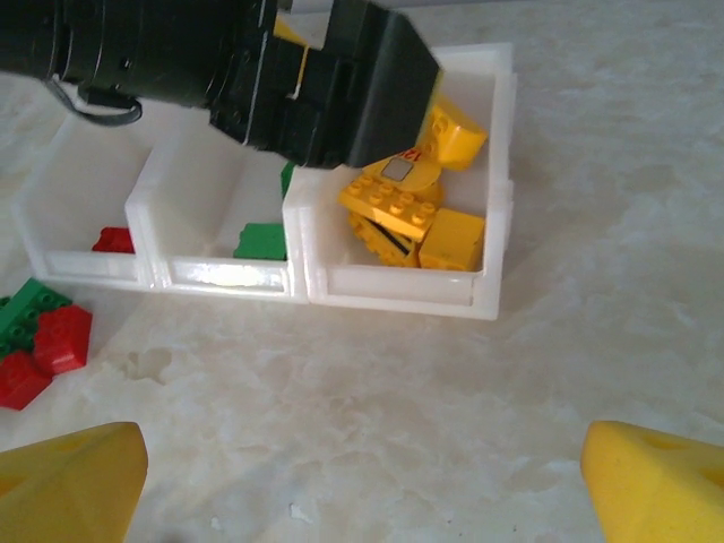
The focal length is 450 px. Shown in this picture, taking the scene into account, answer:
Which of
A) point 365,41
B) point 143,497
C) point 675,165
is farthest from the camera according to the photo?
point 675,165

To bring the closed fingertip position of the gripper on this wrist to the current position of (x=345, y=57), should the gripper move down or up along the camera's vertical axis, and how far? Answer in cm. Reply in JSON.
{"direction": "up", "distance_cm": 11.7}

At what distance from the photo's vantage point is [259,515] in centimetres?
26.6

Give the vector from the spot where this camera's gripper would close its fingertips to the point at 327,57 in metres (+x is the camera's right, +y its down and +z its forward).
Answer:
(-0.014, -0.117, 0.073)

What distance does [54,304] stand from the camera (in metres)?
0.366

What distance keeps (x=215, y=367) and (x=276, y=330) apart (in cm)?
5.1

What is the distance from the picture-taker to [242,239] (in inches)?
12.84

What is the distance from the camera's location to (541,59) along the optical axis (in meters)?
0.393

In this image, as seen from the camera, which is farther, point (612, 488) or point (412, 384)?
point (412, 384)

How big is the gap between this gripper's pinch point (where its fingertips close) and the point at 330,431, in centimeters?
19.8

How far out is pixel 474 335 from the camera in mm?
288

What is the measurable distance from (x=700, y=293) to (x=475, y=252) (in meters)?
0.138

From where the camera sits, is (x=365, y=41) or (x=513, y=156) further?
(x=513, y=156)

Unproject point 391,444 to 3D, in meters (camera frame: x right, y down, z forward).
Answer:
(0.018, 0.101, 0.268)

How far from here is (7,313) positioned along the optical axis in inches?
13.75

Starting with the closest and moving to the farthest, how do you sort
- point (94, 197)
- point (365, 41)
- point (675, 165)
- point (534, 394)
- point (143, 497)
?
point (365, 41), point (534, 394), point (143, 497), point (675, 165), point (94, 197)

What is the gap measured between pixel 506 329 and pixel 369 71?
18.5cm

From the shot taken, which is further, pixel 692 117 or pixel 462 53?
pixel 692 117

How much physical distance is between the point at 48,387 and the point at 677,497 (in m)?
0.408

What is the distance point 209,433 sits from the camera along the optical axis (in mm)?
297

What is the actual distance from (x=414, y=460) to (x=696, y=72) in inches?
14.40

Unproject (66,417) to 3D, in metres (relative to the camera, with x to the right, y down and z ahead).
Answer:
(-0.221, 0.106, 0.329)

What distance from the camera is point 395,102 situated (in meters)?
0.178

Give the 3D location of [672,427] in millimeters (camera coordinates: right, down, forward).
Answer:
(169, 82, 239)

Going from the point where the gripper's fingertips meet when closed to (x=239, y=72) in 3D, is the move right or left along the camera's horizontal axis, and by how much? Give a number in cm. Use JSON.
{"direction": "left", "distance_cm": 4.9}

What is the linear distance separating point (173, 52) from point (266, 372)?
0.211m

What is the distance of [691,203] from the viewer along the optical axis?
0.297 metres
